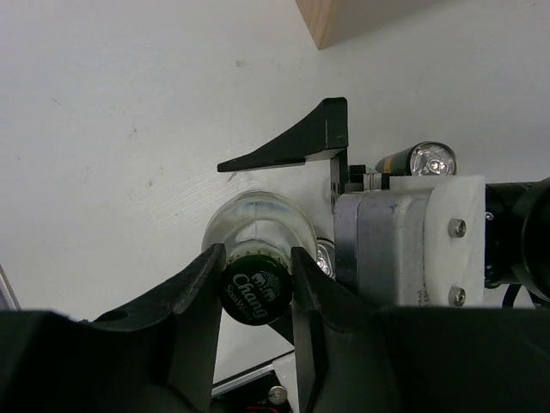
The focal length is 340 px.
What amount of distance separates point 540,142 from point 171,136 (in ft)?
1.881

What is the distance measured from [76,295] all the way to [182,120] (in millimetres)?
328

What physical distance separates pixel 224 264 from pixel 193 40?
49.3 centimetres

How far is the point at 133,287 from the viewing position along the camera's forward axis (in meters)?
0.532

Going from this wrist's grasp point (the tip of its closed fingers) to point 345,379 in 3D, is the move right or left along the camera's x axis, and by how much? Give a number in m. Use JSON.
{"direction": "right", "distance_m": 0.017}

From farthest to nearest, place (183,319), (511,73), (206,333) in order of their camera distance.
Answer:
(511,73) > (206,333) > (183,319)

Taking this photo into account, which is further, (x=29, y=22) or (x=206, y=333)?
(x=29, y=22)

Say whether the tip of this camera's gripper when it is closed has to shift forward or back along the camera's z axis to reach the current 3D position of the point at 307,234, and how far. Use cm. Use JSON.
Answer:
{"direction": "forward", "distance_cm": 3.8}

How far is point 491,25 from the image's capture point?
0.511m

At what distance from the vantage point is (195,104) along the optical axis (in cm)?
52.4

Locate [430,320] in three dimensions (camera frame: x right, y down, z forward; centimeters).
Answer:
(1.6, 1.1, 3.3)

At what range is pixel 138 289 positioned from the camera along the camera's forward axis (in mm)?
532

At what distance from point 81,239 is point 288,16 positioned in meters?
0.479

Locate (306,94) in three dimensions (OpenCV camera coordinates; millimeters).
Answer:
(54, -182, 520)

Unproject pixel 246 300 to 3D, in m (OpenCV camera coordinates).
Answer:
(-0.009, 0.033, 0.125)

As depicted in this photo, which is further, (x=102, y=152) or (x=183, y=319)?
(x=102, y=152)

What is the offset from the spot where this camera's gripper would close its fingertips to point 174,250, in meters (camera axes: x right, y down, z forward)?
(-0.148, 0.045, 0.380)

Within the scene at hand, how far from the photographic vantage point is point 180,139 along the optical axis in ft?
1.724

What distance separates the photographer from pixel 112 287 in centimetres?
53.3

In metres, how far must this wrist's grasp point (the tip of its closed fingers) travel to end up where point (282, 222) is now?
0.032

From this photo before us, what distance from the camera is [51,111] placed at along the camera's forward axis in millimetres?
529

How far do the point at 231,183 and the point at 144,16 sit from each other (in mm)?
297

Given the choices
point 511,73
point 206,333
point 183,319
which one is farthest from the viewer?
point 511,73

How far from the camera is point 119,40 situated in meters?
0.524

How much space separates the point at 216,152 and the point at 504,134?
447 mm

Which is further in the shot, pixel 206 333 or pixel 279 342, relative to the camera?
pixel 279 342

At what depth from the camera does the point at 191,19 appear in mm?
521
